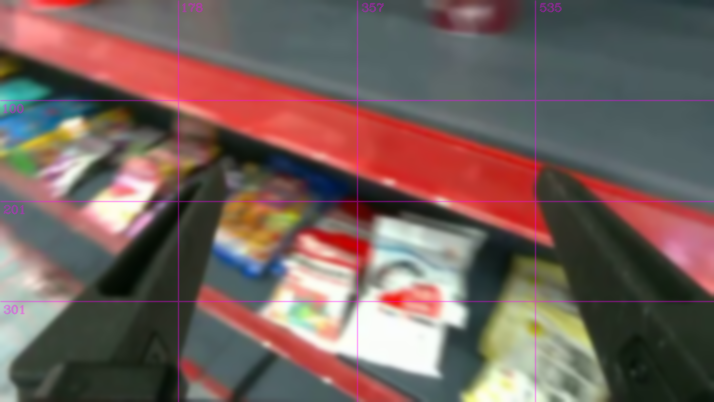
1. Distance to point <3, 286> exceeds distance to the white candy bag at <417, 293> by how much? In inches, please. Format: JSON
{"estimate_in": 24.2}
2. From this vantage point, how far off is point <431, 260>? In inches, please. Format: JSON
{"estimate_in": 23.5}
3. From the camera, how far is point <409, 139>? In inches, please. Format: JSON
{"estimate_in": 8.7}
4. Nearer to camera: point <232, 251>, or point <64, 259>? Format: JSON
{"estimate": "point <232, 251>"}
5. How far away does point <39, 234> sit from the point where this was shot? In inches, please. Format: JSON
{"estimate_in": 47.2}
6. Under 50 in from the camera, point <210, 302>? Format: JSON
{"estimate": true}
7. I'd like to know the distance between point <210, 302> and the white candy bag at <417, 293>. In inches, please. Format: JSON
{"estimate_in": 12.7}
